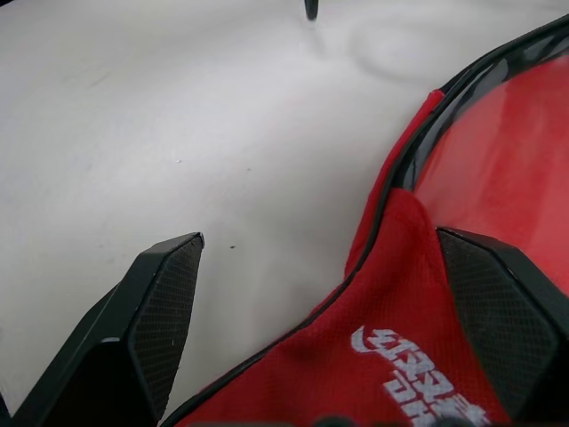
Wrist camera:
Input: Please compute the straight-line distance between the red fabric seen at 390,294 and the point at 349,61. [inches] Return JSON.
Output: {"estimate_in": 4.9}
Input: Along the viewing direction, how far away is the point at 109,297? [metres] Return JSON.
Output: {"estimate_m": 0.067}
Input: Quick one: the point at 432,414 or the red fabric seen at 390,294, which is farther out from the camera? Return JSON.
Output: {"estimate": "red fabric seen at 390,294"}
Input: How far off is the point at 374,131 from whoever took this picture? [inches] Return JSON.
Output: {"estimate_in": 5.9}
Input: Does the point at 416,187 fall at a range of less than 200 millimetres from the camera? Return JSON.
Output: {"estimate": true}
